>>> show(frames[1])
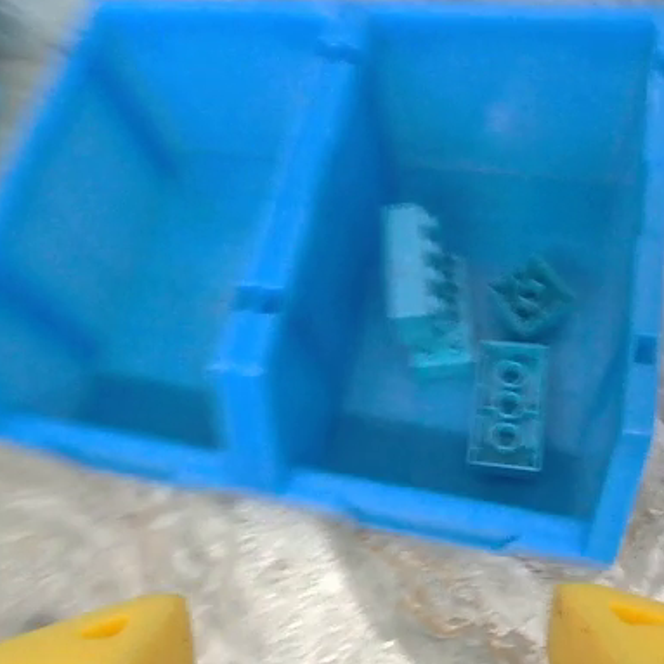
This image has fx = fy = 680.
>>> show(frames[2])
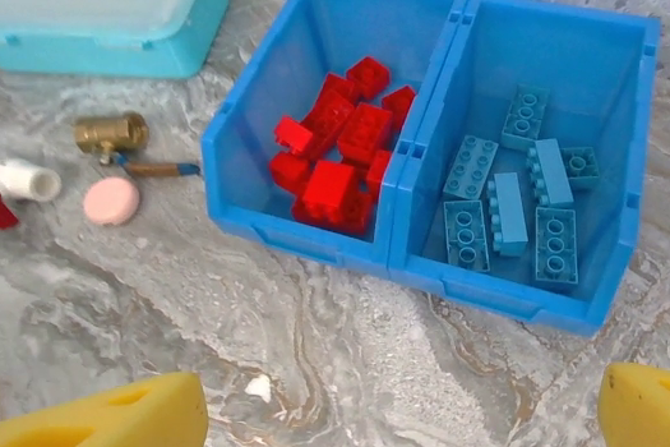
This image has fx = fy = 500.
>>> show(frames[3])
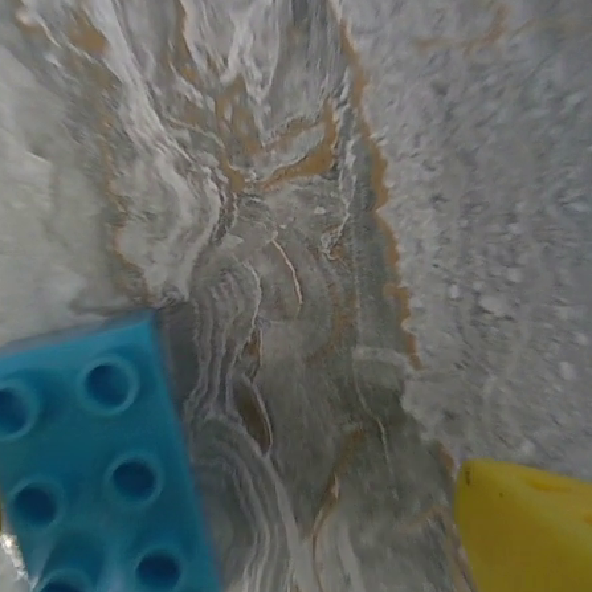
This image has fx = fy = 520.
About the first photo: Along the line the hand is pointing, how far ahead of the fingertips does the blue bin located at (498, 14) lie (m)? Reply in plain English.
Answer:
The approach-axis offset between the TCP and the blue bin located at (498, 14) is 0.283 m.
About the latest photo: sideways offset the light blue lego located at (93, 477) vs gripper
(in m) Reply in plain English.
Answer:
The left/right displacement of the light blue lego located at (93, 477) relative to the tool tip is 0.022 m to the left.
